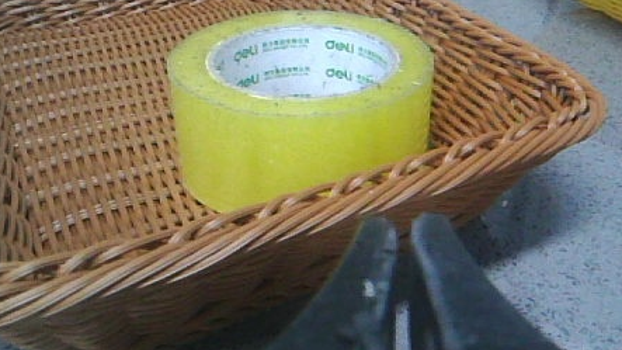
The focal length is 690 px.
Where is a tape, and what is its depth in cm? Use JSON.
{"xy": [292, 101], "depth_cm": 25.8}
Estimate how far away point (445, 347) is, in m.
0.074
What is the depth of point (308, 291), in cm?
25.6
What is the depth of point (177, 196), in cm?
29.5
